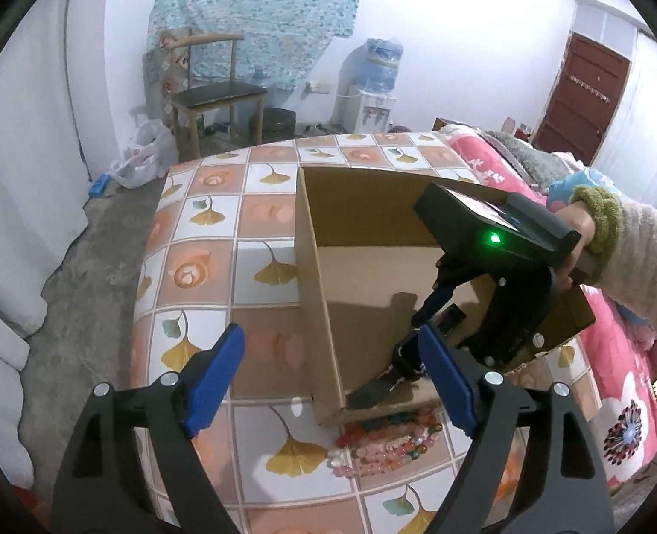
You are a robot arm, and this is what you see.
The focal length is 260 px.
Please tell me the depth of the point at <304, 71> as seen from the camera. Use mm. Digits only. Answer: 1306
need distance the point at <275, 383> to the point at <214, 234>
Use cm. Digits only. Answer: 19.1
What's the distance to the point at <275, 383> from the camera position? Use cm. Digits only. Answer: 20.5
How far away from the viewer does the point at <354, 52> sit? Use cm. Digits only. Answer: 124.9
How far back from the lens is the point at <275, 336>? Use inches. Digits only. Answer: 9.2
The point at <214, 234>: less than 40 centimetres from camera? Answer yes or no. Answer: yes
